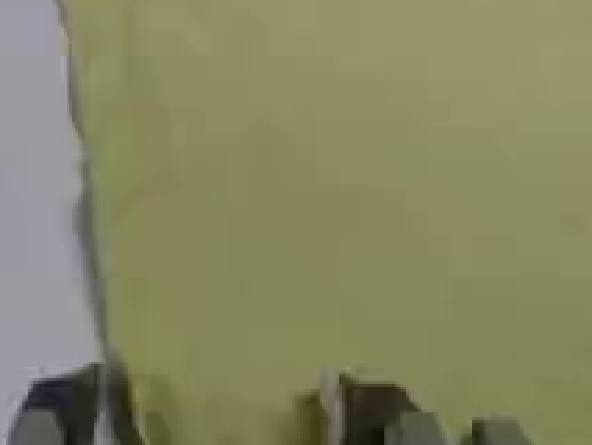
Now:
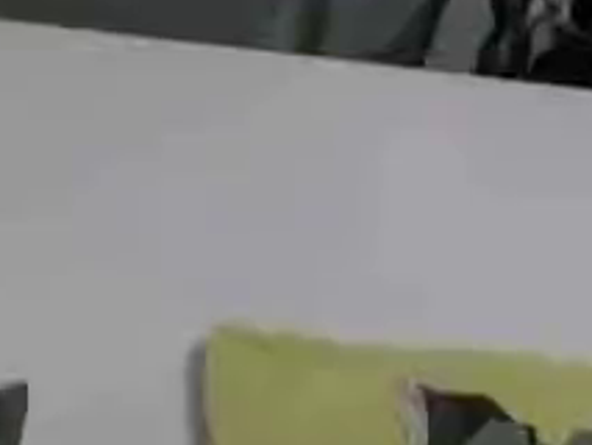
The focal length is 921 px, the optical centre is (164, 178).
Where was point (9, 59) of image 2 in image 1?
out of view
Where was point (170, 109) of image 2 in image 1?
out of view
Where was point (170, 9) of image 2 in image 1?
out of view
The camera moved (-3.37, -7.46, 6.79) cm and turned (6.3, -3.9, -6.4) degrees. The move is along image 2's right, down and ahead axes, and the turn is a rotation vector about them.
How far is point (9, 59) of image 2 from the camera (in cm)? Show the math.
In image 1: out of view, so can't triangulate
Depth ≈ 50.9 cm
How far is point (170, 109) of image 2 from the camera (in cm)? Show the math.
In image 1: out of view, so can't triangulate
Depth ≈ 48.2 cm
